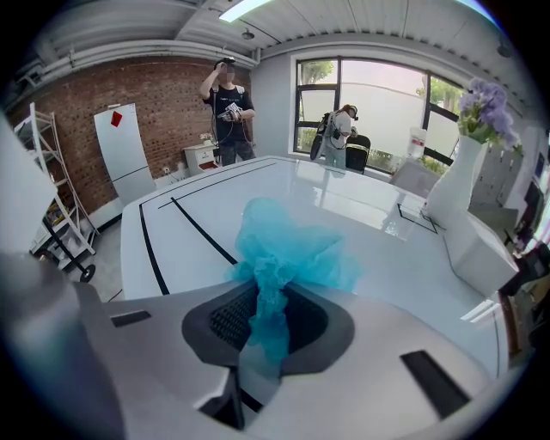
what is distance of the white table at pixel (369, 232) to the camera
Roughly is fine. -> The white table at pixel (369, 232) is at a depth of 17 centimeters.
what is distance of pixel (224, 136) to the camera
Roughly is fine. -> Pixel (224, 136) is at a depth of 114 centimeters.
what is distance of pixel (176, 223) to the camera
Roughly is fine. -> Pixel (176, 223) is at a depth of 19 centimeters.
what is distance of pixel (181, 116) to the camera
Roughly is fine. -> Pixel (181, 116) is at a depth of 173 centimeters.
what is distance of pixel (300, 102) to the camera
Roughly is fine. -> Pixel (300, 102) is at a depth of 236 centimeters.
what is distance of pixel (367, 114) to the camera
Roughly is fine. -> Pixel (367, 114) is at a depth of 176 centimeters.
